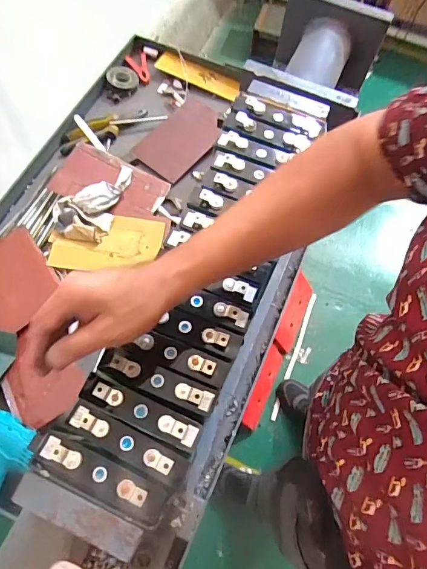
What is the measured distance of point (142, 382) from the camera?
1.463 ft

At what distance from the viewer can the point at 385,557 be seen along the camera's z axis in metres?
0.256

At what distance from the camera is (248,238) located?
0.373 meters

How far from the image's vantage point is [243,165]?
1.864 ft

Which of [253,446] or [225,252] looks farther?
[253,446]

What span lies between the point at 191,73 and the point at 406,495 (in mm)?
1040

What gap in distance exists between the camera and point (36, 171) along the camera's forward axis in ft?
2.931

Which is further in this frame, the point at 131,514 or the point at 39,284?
the point at 39,284

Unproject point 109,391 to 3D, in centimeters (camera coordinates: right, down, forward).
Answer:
(-11.0, 11.3, 43.3)

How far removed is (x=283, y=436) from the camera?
1372mm

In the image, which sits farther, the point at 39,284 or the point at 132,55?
the point at 132,55

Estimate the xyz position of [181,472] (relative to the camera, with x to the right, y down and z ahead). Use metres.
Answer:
(-0.033, 0.191, 0.417)

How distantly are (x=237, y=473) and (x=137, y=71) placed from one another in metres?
1.162

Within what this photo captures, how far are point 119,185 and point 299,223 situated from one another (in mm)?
551

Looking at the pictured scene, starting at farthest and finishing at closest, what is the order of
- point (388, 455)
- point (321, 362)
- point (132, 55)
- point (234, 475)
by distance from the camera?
point (321, 362) > point (234, 475) > point (132, 55) > point (388, 455)

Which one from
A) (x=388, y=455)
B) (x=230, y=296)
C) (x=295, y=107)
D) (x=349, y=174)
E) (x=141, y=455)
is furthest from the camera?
(x=295, y=107)

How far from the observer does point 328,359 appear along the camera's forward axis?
5.000 feet

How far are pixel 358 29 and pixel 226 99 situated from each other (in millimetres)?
336

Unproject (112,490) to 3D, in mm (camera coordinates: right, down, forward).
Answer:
(-99, 203, 405)

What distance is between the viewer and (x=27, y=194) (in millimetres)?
875

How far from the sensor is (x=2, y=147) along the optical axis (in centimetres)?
133.5

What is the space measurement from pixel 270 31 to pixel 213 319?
6.955ft

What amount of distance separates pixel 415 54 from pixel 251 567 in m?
2.445
